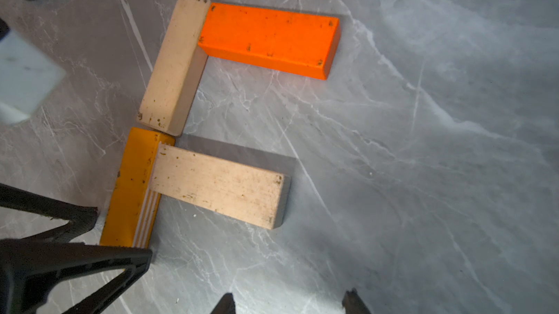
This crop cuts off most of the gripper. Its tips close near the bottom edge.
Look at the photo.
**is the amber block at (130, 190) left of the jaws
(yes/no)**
Yes

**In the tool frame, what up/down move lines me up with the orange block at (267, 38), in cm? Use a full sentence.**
For the arm to point straight at the orange block at (267, 38), its up/down shift in the tool frame is 9.3 centimeters up.

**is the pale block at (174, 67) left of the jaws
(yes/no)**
Yes

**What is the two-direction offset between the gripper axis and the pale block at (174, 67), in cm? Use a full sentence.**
To line the gripper up with the pale block at (174, 67) in its own frame, it should move 8.1 centimeters left and 7.7 centimeters up.

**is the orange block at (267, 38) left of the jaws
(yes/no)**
Yes

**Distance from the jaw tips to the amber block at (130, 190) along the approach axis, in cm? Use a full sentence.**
Projected onto the approach axis, the distance from the fingertips to the amber block at (130, 190) comes to 7.1 centimeters.

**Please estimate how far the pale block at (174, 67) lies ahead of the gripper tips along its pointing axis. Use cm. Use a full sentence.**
The axial distance from the jaws to the pale block at (174, 67) is 10.8 centimeters.

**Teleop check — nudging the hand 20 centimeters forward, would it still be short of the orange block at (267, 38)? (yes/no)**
No

